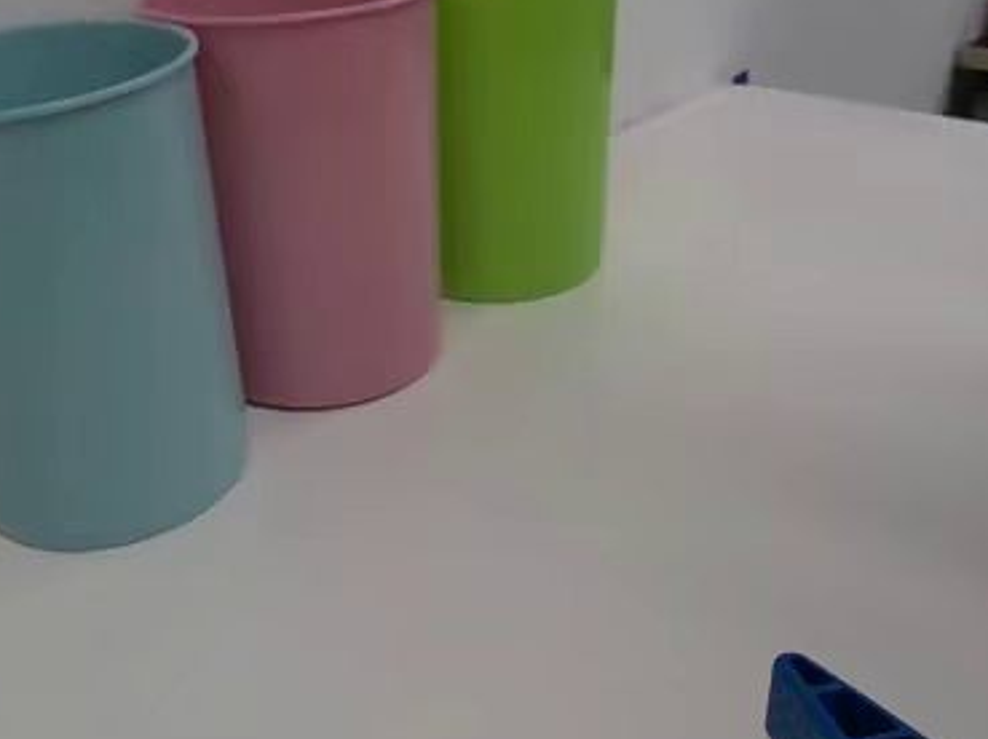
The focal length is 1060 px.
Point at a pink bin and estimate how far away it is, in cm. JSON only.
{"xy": [317, 111], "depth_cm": 52.6}
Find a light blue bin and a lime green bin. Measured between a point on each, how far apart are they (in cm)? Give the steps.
Light blue bin: pixel (52, 242), depth: about 44.4 cm
Lime green bin: pixel (526, 28), depth: about 61.7 cm
Difference in the image plane: about 27.1 cm
Depth difference = 61.7 - 44.4 = 17.3 cm
Straight-line distance = sqrt(difference in the image plane^2 + depth difference^2) = sqrt(27.1^2 + 17.3^2) = 32.2 cm
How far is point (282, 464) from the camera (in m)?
0.58
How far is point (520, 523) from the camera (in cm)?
51.8
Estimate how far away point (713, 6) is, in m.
1.01
